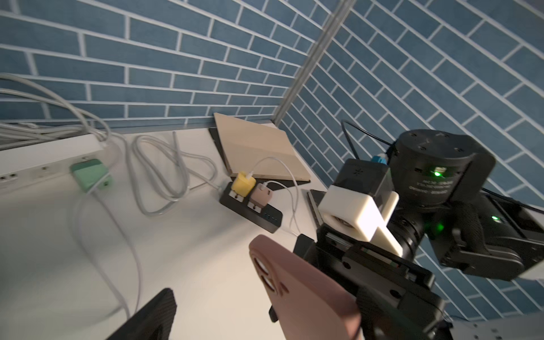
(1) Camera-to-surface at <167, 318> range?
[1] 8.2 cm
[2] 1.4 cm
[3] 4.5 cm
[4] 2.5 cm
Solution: 1
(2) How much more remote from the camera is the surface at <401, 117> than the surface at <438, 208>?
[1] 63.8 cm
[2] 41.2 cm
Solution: 2
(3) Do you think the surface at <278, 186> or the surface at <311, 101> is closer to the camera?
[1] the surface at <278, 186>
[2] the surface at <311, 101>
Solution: 1
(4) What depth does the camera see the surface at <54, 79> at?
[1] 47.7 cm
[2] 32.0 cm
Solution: 2
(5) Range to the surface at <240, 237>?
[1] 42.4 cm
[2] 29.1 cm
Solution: 1
